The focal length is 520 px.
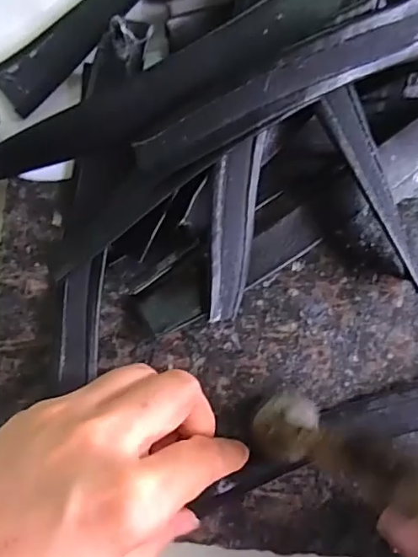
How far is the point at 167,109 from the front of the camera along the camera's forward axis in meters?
0.22

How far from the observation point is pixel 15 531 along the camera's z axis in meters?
0.14

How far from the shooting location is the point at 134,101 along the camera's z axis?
0.23 metres

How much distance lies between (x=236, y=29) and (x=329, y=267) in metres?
0.11

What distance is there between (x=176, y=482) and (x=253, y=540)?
0.10 meters

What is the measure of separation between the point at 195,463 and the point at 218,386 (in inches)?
2.60

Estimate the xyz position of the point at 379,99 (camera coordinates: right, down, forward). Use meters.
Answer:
(0.073, -0.076, 0.258)

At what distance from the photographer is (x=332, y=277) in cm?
25.5

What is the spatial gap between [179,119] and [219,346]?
9.8 cm

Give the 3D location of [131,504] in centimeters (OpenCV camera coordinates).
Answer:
(-2.4, 6.9, 14.7)

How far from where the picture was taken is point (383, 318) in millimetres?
257

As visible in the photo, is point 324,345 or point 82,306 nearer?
point 82,306

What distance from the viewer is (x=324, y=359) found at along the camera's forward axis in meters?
0.25

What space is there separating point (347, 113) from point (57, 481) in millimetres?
184

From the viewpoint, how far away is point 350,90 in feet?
0.78

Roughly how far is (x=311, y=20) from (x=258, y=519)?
210mm

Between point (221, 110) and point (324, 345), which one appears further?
point (324, 345)

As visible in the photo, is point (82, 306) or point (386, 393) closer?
point (82, 306)

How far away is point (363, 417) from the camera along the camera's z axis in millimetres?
245

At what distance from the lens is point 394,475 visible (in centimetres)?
15.0

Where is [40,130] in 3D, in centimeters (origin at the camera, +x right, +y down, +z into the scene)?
(-7.3, -6.2, 22.9)
